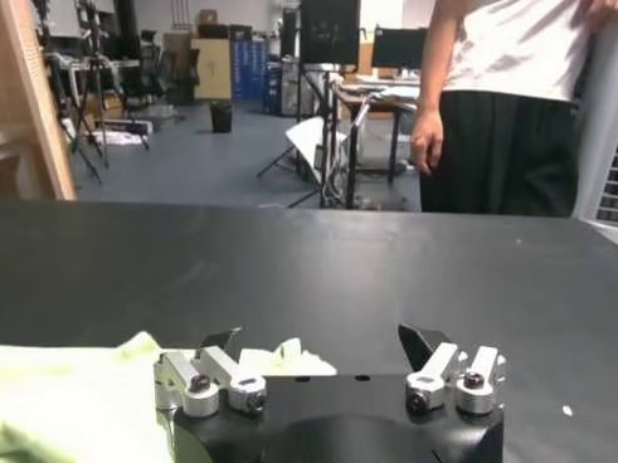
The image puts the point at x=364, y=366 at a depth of 12.1 inches.
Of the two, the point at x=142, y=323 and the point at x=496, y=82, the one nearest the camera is the point at x=142, y=323.
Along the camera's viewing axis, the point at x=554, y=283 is 16.7 inches out.
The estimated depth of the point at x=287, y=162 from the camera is 153.3 inches.
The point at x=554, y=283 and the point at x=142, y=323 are 15.7 inches apart.
